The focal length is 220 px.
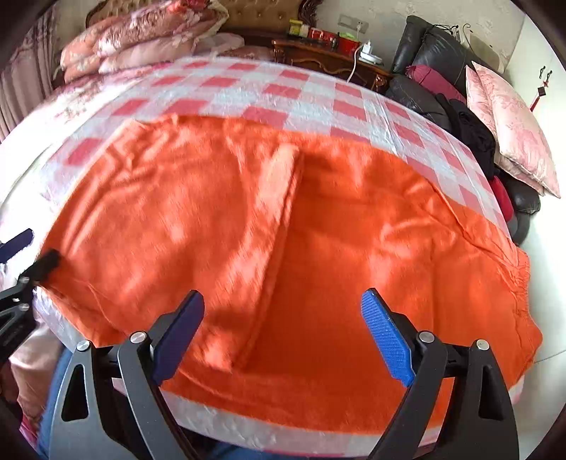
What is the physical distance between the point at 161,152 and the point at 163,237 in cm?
9.0

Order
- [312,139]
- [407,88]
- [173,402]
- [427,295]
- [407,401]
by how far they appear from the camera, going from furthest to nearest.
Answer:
[407,88] → [312,139] → [427,295] → [173,402] → [407,401]

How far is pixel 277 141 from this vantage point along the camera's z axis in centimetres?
19.2

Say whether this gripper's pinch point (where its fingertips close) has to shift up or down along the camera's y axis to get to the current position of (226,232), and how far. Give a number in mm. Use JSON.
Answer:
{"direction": "up", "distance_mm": 38}

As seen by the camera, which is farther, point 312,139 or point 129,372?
point 312,139

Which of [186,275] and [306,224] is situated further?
[306,224]

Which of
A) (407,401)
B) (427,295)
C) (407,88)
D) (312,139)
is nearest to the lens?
(407,401)

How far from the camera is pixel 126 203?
14.8 cm

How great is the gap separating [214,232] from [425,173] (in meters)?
0.283

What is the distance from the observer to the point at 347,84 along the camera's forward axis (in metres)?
0.388

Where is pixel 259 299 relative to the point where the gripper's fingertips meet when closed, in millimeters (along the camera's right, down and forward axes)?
(-17, 3, -1)

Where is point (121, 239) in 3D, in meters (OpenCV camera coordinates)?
(-0.127, 0.003, 0.136)

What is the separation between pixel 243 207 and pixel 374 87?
105.6 cm

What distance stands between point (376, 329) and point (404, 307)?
67 mm

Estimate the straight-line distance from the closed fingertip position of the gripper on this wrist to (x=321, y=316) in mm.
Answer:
27

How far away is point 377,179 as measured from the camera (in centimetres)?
18.4

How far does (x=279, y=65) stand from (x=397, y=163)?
396 millimetres

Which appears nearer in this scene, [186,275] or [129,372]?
[129,372]

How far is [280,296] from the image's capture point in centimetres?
13.5

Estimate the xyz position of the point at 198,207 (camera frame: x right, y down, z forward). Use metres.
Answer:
(-0.065, -0.021, 0.156)

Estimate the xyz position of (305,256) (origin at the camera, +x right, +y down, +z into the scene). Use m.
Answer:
(0.014, 0.015, 0.153)

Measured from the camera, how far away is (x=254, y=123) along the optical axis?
8.19 inches

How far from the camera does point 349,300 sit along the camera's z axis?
0.141 meters

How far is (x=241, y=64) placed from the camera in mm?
374

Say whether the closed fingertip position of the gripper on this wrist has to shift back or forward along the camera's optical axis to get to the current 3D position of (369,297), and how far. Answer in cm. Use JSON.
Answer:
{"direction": "back", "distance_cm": 2.4}

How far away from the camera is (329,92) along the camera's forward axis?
1.110 feet

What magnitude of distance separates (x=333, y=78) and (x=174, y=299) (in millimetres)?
515
